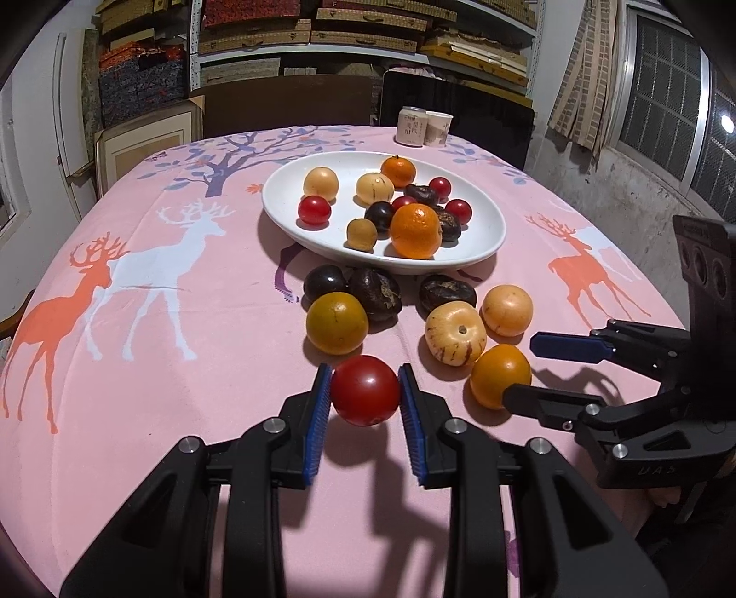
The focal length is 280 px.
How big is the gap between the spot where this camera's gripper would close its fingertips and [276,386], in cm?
5.7

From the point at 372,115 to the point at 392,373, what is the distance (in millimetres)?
1489

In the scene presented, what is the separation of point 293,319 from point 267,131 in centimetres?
59.6

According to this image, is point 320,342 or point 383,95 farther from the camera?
point 383,95

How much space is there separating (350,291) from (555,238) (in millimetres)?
333

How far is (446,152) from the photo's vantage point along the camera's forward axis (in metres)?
0.565

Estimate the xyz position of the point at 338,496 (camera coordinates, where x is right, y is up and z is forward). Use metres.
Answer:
(-0.012, -0.094, 0.114)

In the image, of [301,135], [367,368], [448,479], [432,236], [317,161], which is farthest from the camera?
[301,135]

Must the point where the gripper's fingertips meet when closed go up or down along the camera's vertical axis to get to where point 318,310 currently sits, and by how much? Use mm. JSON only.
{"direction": "up", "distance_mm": 30}

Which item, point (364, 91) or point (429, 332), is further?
point (364, 91)

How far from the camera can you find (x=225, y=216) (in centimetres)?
27.9

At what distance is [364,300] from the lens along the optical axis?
0.590 feet

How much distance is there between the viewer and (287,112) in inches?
43.21

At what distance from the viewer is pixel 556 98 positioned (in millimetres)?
1030

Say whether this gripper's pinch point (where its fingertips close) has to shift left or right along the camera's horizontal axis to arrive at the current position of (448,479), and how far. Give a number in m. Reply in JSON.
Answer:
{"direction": "right", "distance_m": 0.023}

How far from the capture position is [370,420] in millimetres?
106

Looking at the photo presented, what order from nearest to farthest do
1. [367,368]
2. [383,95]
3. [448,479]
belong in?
[448,479] → [367,368] → [383,95]

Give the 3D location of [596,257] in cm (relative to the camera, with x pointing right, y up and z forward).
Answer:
(35.2, 6.9, 31.6)

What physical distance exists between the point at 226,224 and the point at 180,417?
0.689 feet

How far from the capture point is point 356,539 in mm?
98

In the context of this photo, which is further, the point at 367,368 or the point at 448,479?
the point at 367,368

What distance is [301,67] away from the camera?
3.323 feet

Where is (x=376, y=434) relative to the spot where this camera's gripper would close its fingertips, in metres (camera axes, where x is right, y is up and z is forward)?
(0.007, -0.035, 0.010)

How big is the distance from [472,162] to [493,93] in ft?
3.952

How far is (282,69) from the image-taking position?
0.986 metres

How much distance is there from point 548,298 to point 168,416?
323 millimetres

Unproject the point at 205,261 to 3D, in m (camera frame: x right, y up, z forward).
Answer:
(-0.141, 0.038, 0.223)
